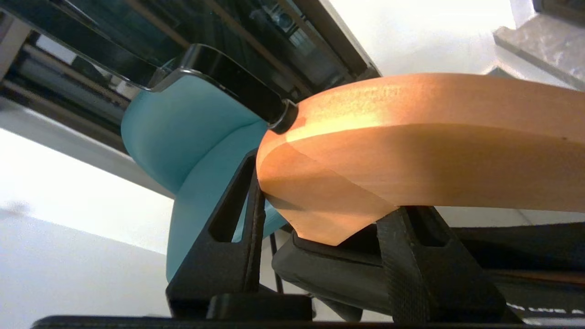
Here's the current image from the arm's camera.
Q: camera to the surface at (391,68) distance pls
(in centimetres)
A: 102.2 centimetres.
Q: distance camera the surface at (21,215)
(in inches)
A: 44.9 inches.
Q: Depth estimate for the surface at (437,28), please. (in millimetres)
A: 921 millimetres.
